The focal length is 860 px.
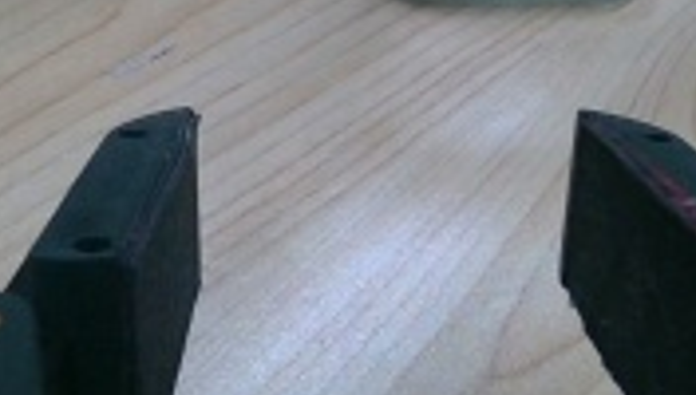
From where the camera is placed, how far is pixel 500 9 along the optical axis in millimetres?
216

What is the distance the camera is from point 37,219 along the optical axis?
0.17 m

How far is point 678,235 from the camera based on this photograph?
8.0 centimetres

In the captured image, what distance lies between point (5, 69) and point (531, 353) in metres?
0.13

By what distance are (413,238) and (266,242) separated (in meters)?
0.03

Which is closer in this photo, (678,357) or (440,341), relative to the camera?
(678,357)

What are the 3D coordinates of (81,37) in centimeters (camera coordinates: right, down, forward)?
(-6.6, -3.9, 20.6)

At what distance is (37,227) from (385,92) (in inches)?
3.17

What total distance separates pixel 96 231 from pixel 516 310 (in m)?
0.10

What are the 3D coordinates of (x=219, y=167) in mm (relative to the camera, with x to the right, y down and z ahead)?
(-27, -6, 178)

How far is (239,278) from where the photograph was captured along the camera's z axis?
161mm

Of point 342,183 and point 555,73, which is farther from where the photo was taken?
point 555,73

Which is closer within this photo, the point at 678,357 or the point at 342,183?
the point at 678,357

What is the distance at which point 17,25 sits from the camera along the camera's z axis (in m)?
0.21

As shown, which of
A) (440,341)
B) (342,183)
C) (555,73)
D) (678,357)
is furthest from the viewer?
(555,73)

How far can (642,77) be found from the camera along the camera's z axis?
0.656 ft

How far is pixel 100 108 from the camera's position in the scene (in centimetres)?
18.9

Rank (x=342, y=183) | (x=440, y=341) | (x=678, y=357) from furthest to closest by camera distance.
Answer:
(x=342, y=183) > (x=440, y=341) > (x=678, y=357)

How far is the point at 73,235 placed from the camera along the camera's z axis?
0.07 metres

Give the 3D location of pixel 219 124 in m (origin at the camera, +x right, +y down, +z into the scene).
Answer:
(-0.028, -0.016, 0.187)

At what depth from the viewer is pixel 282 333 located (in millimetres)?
153

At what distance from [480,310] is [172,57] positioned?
9.5 cm
